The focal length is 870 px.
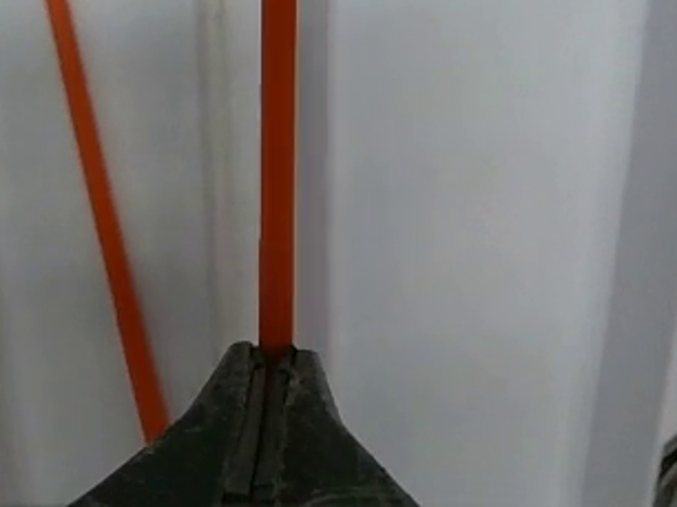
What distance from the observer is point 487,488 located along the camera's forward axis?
0.808 ft

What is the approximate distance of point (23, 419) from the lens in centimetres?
21.4

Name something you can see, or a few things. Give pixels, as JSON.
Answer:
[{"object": "red-orange chopstick", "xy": [277, 63]}]

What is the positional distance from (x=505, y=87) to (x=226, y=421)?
0.125 metres

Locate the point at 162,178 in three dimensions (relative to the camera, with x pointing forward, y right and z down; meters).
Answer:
(0.197, -0.040, -0.017)

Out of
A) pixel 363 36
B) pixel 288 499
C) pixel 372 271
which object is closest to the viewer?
pixel 288 499

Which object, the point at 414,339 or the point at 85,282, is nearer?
the point at 85,282

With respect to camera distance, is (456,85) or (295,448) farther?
(456,85)

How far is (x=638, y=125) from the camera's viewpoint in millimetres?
212

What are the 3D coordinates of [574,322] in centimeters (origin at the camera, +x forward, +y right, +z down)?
(23.1, 6.2, 1.8)

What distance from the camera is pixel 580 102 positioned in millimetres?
208

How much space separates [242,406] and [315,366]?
24 millimetres

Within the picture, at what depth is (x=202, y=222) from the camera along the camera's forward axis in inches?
7.95

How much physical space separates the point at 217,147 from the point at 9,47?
0.159ft

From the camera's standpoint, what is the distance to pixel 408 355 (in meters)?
0.226

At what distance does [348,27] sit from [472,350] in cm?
9.0

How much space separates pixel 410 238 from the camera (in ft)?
0.699

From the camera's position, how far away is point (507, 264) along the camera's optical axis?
0.221 meters
